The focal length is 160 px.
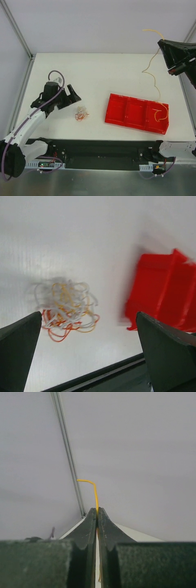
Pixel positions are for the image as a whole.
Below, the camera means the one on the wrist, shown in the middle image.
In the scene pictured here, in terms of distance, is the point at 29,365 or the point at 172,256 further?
the point at 172,256

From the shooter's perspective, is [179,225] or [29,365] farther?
[179,225]

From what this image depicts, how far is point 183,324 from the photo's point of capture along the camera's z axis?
1.576 ft

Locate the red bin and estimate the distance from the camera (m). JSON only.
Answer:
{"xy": [175, 294], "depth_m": 0.398}

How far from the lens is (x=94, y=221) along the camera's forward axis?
27.3cm

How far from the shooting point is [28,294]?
22.9cm

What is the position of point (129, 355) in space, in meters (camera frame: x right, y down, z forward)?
(0.083, 0.161, 0.420)

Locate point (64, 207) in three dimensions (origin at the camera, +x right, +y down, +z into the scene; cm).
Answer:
(-5.0, -12.8, 23.6)

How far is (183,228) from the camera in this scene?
1.455ft

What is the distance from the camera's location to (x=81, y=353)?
0.316 meters

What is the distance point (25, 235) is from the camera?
211 millimetres

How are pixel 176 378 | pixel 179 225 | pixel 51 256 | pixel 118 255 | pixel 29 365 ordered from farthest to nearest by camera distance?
pixel 179 225 → pixel 118 255 → pixel 51 256 → pixel 29 365 → pixel 176 378

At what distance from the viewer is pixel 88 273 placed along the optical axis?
287 mm

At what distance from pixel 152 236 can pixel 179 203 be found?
0.125 meters

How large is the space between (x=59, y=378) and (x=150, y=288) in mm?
248

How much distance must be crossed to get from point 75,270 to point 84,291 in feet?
0.137

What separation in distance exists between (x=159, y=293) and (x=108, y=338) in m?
0.143

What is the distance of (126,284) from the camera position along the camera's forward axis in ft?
1.157
